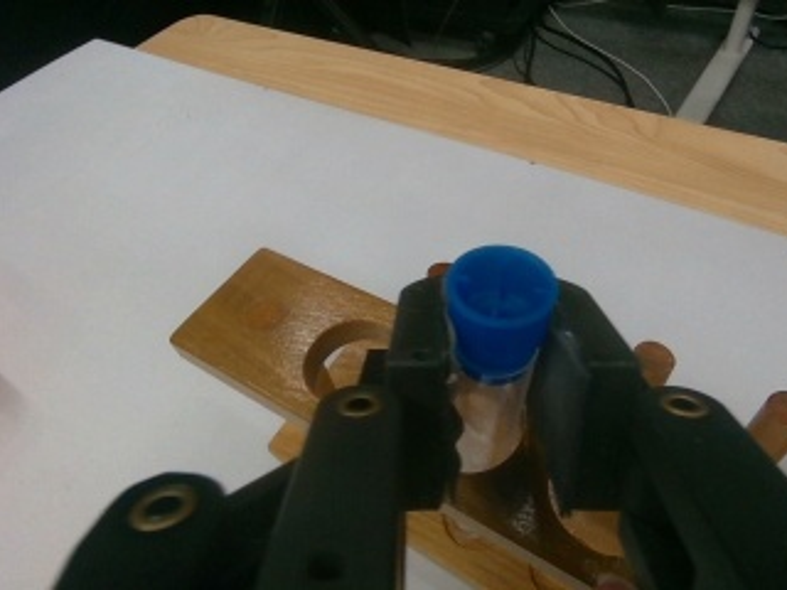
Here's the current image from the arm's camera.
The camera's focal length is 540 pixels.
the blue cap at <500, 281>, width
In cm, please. 1.5cm
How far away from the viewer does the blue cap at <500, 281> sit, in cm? 8.3cm
